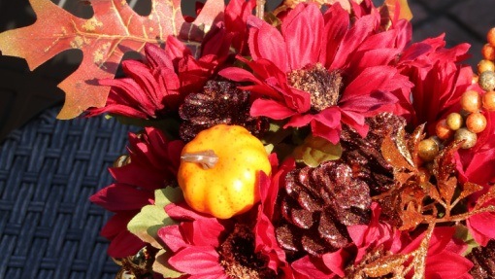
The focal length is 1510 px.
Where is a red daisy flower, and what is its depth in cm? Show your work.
Position in the image: (322, 69)
Opposite edges: (221, 71), (408, 81)
Size in pixels = √((408 − 221)² + (81 − 71)²) = 187 px
True size ≈ 10.0 cm
Depth = focal length × true size / size in pixels = 1510 × 10.0 / 187 = 80.7 cm
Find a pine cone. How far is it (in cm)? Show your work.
Position in the image: (321, 208)
Opposite edges: (286, 249), (351, 171)
Size in pixels = √((351 − 286)² + (249 − 171)²) = 102 px
True size ≈ 5.3 cm
Depth = focal length × true size / size in pixels = 1510 × 5.3 / 102 = 78.5 cm
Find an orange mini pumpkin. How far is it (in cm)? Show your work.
Position in the image: (222, 170)
Opposite edges: (200, 212), (246, 128)
Size in pixels = √((246 − 200)² + (212 − 128)²) = 96 px
True size ≈ 4.9 cm
Depth = focal length × true size / size in pixels = 1510 × 4.9 / 96 = 77.1 cm
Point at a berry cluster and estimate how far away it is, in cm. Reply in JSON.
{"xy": [480, 99], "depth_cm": 82.4}
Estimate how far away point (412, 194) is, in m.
0.798
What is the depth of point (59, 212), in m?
1.092
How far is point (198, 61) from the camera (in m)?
0.845
